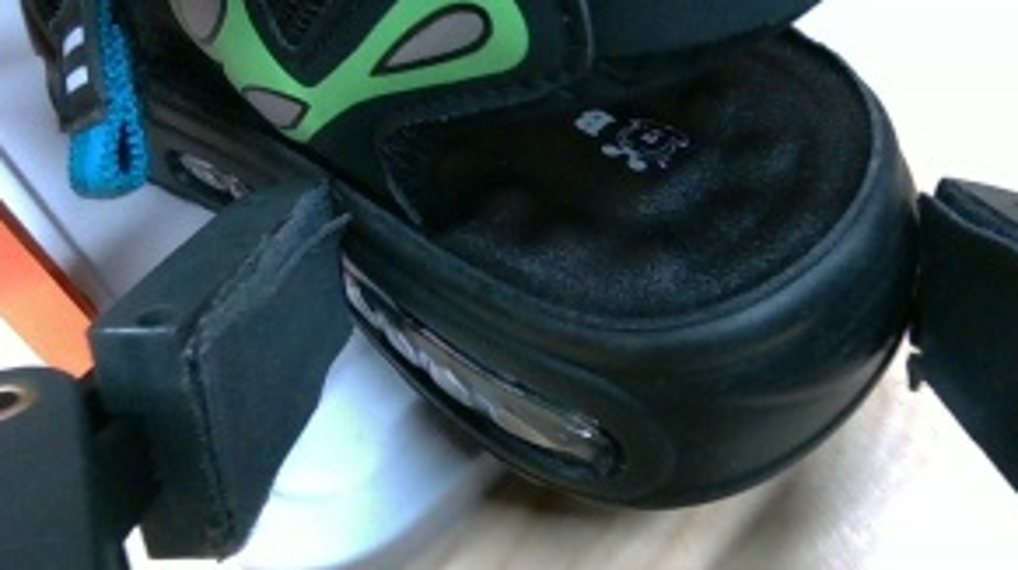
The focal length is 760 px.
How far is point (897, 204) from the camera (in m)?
0.09
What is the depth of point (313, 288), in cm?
8.5
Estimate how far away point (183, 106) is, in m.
0.11
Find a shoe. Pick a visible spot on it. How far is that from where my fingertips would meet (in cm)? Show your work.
Where the fingertips would meet: at (611, 208), depth ≈ 10.8 cm
Shoe: at (456, 12), depth ≈ 7.7 cm
Ahead = object depth - fingertip depth = 7.7 - 10.8 = -3.1 cm
Right of the fingertips ≈ -1.7 cm
Down from the fingertips ≈ -1.9 cm
Straight-line distance = √(ahead² + right² + down²) = √((-3.1)² + (-1.7)² + (-1.9)²) = 4.0 cm
